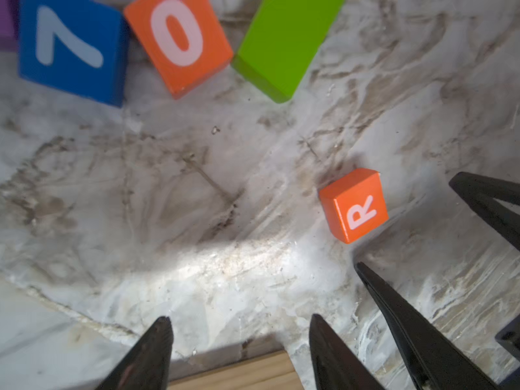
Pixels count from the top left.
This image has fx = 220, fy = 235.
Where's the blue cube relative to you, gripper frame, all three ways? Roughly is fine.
left 57 mm; up 102 mm; forward 29 mm
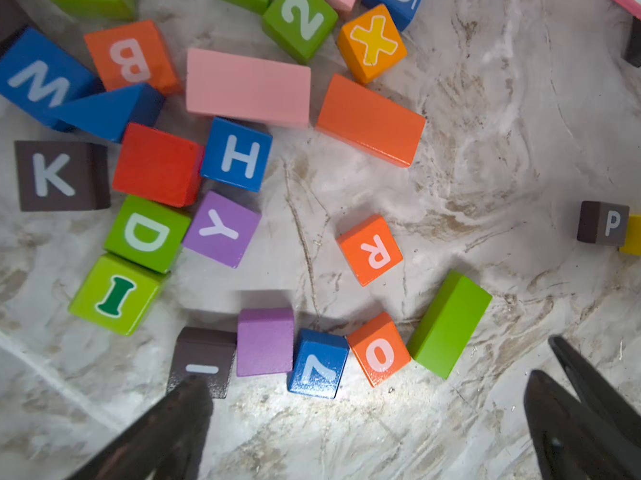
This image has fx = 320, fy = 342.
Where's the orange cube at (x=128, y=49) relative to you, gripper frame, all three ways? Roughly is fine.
left 112 mm; up 81 mm; forward 103 mm
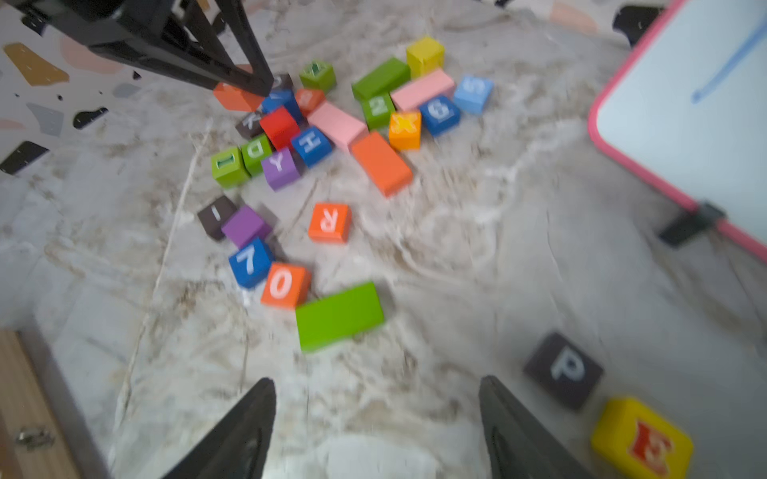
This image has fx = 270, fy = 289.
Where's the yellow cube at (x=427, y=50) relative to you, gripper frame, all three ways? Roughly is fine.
right 47 mm; up 124 mm; forward 260 mm
